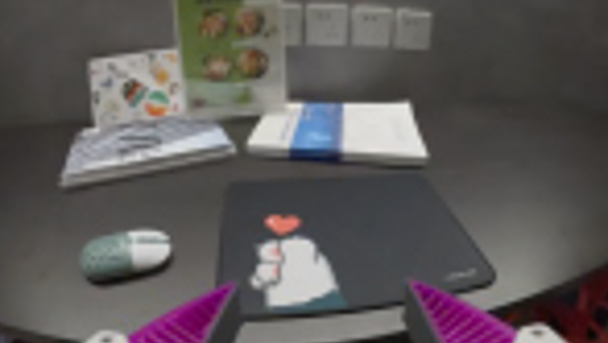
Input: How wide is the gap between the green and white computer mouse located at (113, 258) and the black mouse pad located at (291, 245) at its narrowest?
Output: roughly 5.3 cm
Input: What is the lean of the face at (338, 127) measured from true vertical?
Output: roughly 88 deg
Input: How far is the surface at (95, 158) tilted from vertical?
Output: roughly 88 deg
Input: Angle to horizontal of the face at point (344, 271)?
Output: roughly 1 deg
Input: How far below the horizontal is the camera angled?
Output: roughly 28 deg
